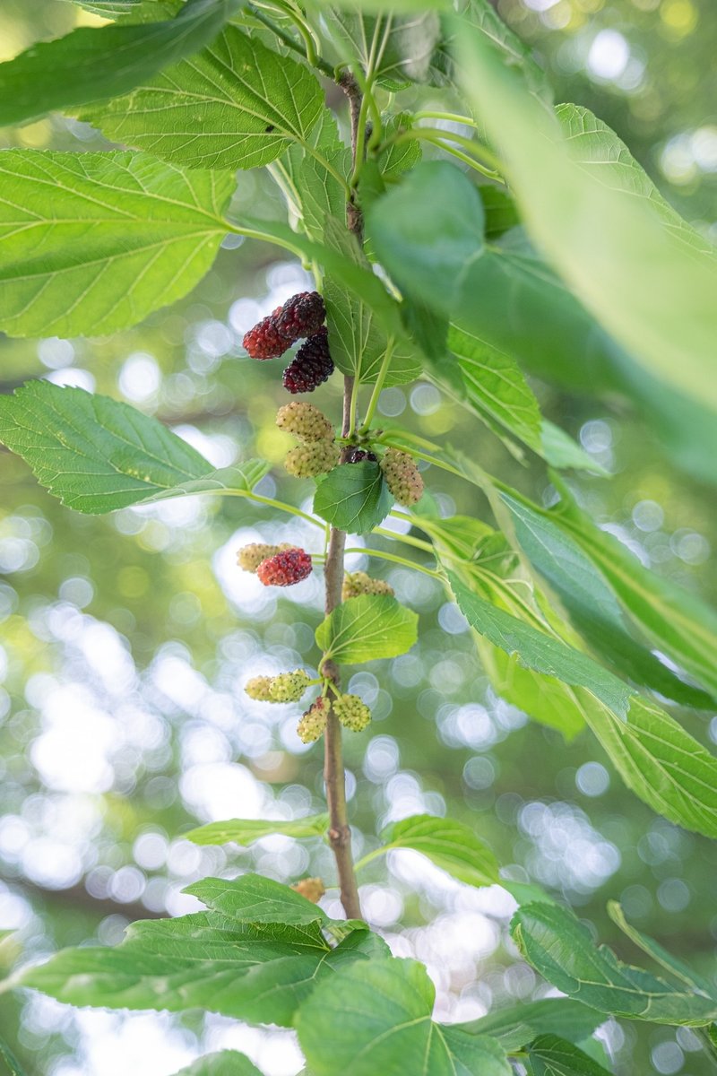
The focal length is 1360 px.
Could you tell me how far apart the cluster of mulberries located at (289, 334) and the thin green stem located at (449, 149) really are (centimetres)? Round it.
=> They're about 8 cm apart.
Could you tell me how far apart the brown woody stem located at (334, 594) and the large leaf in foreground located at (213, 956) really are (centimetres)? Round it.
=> They're about 12 cm apart.
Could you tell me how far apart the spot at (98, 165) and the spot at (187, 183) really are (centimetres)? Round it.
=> They're about 3 cm apart.
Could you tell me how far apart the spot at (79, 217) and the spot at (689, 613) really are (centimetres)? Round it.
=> They're about 22 cm apart.
